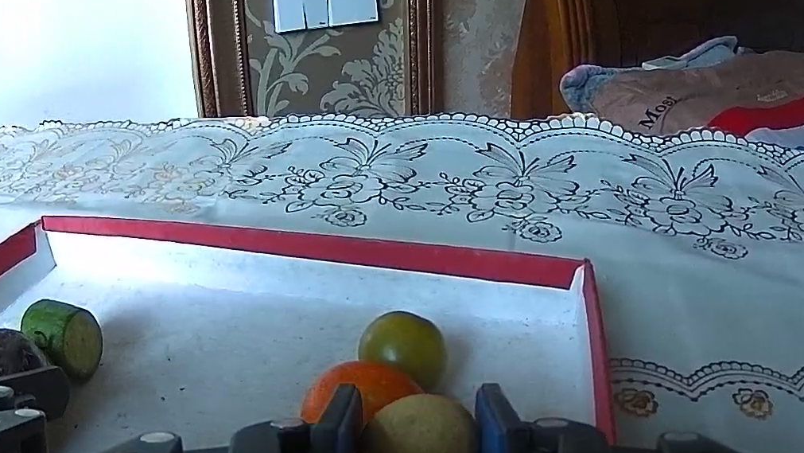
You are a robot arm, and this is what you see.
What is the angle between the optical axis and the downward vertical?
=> about 63 degrees
